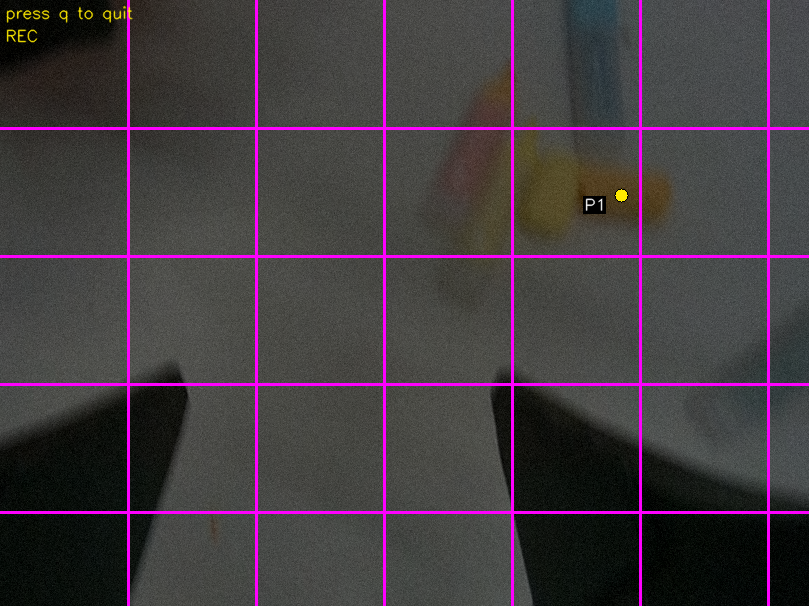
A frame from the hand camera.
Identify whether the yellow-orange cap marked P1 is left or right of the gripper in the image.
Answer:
Should be right.
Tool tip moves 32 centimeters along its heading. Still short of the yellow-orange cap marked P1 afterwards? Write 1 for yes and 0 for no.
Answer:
0
